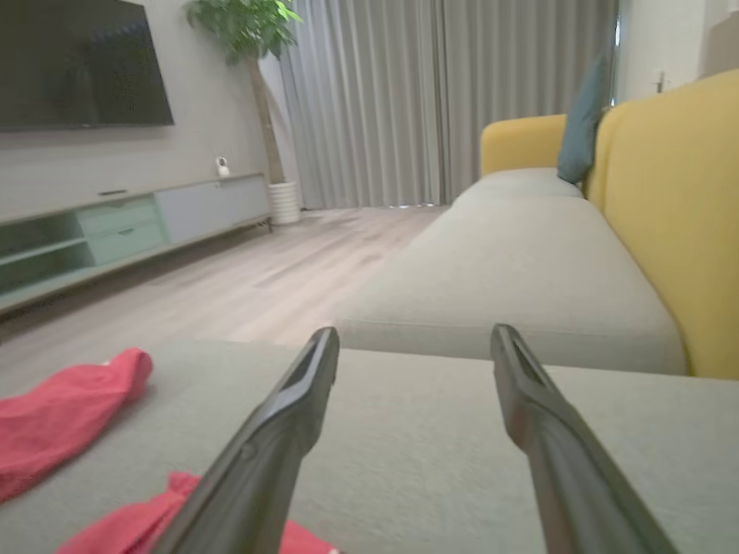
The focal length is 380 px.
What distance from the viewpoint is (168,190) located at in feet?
8.071

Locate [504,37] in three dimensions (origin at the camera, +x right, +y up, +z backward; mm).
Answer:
(1119, 1986, -3160)

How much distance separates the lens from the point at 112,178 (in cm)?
251.2

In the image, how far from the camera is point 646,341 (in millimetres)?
480

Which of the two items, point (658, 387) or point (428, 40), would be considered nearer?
point (658, 387)

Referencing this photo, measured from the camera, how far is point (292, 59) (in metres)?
3.936

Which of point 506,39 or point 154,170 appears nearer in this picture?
point 154,170

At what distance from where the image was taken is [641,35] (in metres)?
2.133

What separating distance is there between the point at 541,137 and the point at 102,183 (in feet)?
8.955

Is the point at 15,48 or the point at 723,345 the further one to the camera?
the point at 15,48

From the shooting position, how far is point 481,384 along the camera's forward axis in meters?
0.351

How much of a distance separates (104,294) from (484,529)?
2.539 m

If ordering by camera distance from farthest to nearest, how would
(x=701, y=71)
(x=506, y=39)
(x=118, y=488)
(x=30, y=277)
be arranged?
(x=506, y=39) → (x=30, y=277) → (x=701, y=71) → (x=118, y=488)

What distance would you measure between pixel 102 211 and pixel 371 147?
246.1cm

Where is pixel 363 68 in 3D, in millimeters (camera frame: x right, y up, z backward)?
(-43, 1934, -3697)

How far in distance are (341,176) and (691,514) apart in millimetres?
4161

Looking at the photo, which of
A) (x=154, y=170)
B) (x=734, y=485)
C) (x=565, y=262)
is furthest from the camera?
(x=154, y=170)

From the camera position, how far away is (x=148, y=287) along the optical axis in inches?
89.43

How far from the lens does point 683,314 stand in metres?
0.512

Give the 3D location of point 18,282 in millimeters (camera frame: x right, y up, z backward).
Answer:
(-1632, -30, -1882)

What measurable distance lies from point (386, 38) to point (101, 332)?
3252 millimetres

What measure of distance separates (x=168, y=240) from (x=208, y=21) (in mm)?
1880

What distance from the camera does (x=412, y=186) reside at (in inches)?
151.51
